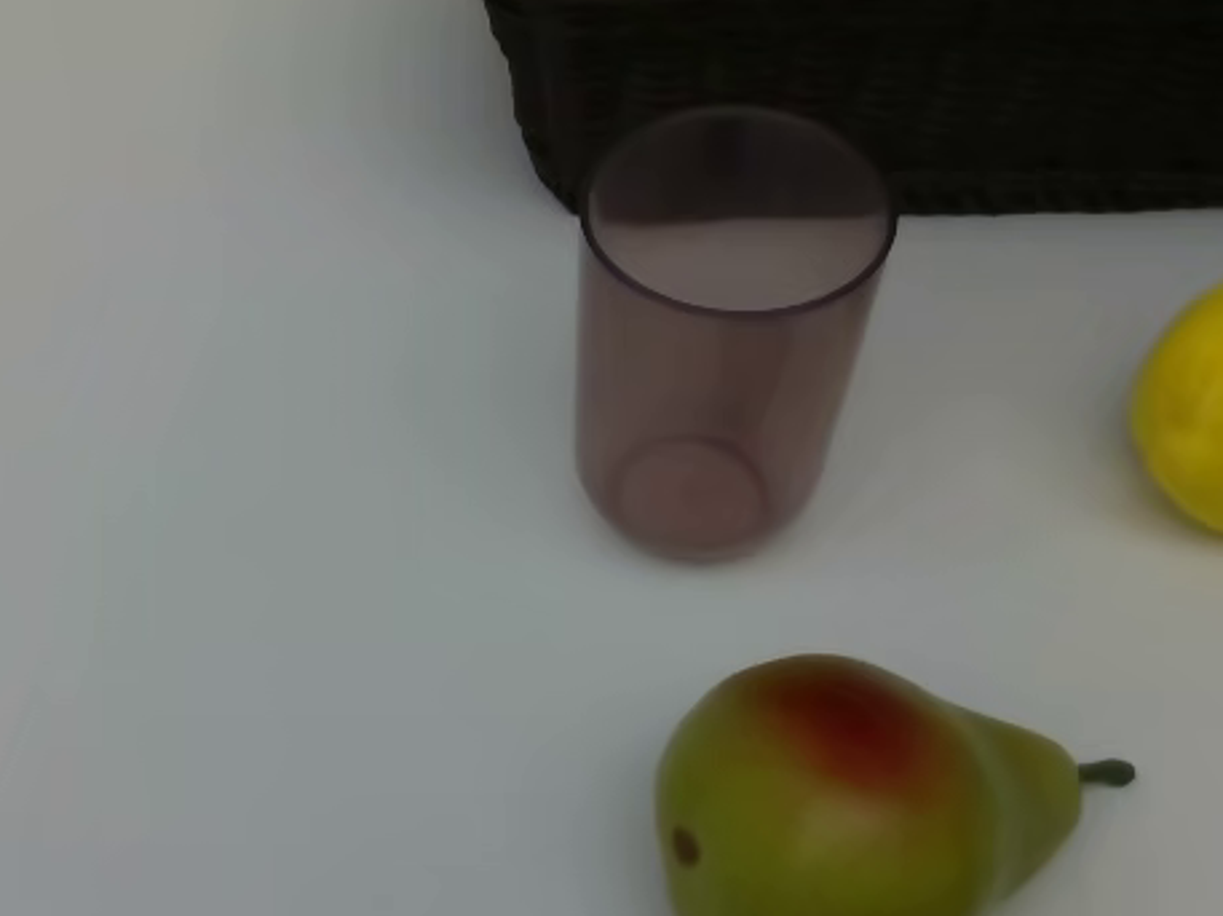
<question>Which vertical edge of the picture, left or right, is nearest to the pear?</question>
<answer>right</answer>
<question>Which has fewer pixel columns between it and the image's right edge: the cup or the yellow lemon?</question>
<answer>the yellow lemon</answer>
<question>With the gripper at the image centre, which of its sides is less likely to bump the yellow lemon, right or left?</question>
<answer>left</answer>
